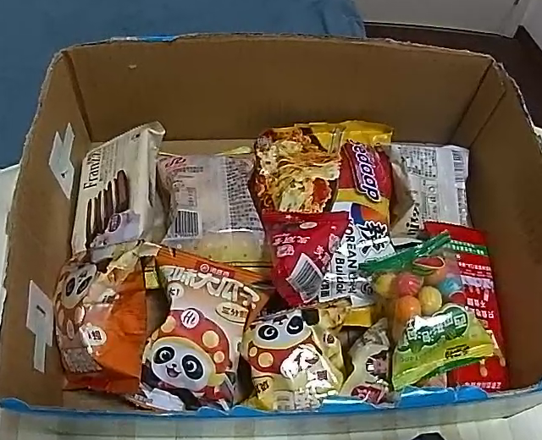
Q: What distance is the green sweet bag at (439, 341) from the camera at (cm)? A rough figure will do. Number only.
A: 30
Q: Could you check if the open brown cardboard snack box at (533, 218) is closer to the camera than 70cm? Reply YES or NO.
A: YES
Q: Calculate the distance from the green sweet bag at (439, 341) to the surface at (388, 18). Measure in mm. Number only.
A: 1940
